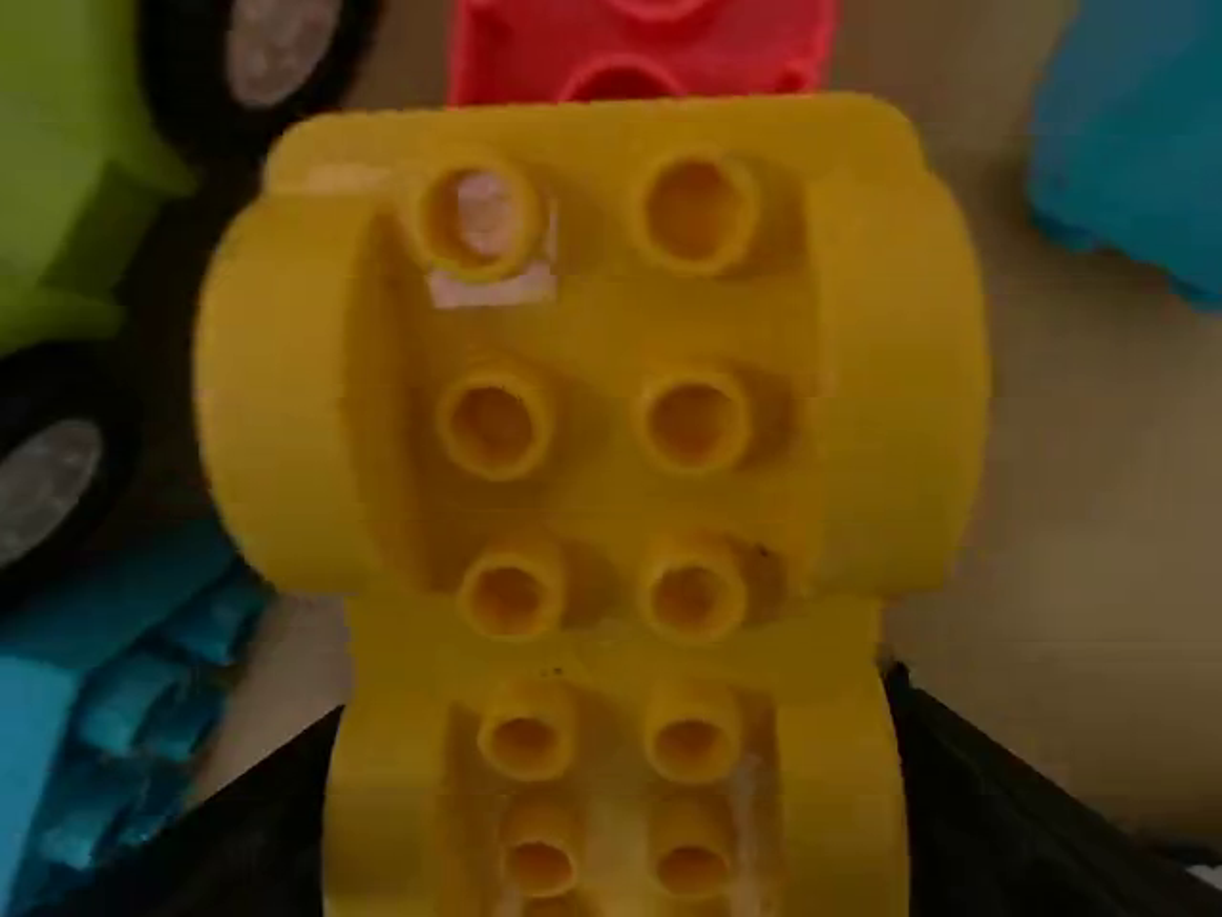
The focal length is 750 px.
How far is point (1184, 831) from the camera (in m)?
0.104
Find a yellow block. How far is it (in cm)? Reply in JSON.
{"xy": [594, 383], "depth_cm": 5.9}
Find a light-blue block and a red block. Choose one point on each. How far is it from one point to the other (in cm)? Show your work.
Light-blue block: at (96, 709), depth ≈ 7.4 cm
Red block: at (640, 39), depth ≈ 6.6 cm
Difference across the image ≈ 8.3 cm
Depth difference = 7.4 − 6.6 = 0.8 cm
Total distance = √(difference across the image² + depth difference²) = √(8.3² + 0.8²) = 8.3 cm
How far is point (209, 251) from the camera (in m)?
0.087
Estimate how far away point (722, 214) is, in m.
0.055
